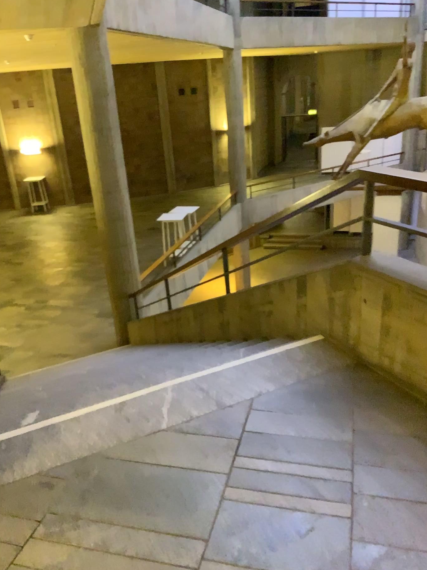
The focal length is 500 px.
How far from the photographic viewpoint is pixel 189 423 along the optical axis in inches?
87.2

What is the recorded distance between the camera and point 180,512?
175 centimetres

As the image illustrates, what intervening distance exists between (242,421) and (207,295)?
2.44 metres

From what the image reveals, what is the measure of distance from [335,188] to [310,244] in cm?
45

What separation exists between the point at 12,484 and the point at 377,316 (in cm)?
175

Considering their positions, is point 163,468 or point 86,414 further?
point 86,414

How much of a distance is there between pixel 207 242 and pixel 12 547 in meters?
2.84

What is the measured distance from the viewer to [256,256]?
145 inches

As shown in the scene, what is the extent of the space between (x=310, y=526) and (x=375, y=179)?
1.55 m

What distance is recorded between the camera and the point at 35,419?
2359 mm

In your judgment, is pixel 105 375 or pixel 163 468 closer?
pixel 163 468

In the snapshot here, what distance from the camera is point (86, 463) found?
2024 mm

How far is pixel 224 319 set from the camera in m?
4.16

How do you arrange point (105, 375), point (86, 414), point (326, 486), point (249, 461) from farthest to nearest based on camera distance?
point (105, 375) > point (86, 414) > point (249, 461) > point (326, 486)

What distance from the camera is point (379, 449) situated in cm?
198

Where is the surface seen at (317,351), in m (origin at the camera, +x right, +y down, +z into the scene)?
(0.56, 0.36, 2.71)

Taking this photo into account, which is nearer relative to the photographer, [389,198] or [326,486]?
[326,486]

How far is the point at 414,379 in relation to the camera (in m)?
2.24

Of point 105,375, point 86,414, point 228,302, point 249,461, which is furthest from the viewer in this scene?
point 228,302

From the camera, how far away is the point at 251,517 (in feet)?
5.61

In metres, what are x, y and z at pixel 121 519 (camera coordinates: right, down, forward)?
(-0.32, 0.82, 1.74)

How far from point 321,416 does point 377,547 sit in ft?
2.20

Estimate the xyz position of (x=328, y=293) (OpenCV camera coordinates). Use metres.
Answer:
(0.64, 0.05, 2.76)
